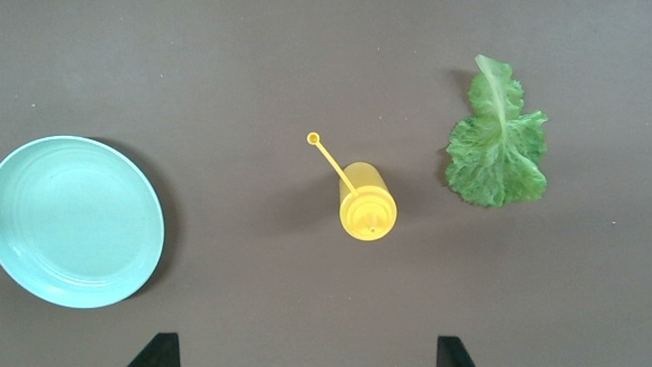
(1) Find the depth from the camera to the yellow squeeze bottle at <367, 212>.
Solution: 35.6 cm
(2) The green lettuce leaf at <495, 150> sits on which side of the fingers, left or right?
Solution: Right
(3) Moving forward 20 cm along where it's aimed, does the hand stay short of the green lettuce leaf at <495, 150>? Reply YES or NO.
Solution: YES
